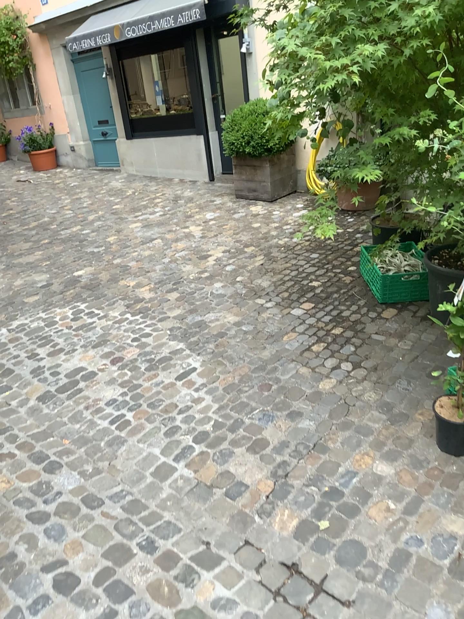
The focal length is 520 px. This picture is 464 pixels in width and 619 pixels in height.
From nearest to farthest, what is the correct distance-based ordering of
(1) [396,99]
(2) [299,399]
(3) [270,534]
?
(3) [270,534], (1) [396,99], (2) [299,399]

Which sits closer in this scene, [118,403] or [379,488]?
[379,488]

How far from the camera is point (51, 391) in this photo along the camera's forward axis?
2924 millimetres

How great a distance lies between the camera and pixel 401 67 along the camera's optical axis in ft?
7.10

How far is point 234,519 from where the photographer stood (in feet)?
6.51

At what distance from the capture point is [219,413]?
102 inches

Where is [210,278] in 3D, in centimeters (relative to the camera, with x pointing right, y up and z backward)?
(-17, 20, -427)

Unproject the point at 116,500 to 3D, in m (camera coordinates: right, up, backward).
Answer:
(-0.47, -0.81, -2.12)

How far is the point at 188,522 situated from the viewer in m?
1.99

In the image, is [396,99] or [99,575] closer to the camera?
[99,575]

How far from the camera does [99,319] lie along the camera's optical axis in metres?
3.73

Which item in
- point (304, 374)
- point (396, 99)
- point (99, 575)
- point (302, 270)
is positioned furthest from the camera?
point (302, 270)

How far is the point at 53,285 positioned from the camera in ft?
14.6

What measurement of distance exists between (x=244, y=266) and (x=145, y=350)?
59.0 inches

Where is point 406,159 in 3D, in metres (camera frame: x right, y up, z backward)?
(0.85, 0.70, -2.51)

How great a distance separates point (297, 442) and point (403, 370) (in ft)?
2.69

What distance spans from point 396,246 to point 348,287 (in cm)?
47

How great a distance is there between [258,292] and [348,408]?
154 centimetres

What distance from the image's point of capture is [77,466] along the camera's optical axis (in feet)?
7.62

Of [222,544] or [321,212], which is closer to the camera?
[222,544]

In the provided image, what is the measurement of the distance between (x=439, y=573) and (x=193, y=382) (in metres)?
1.54

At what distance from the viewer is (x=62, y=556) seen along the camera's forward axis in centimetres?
186

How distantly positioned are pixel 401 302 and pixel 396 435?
1357 millimetres
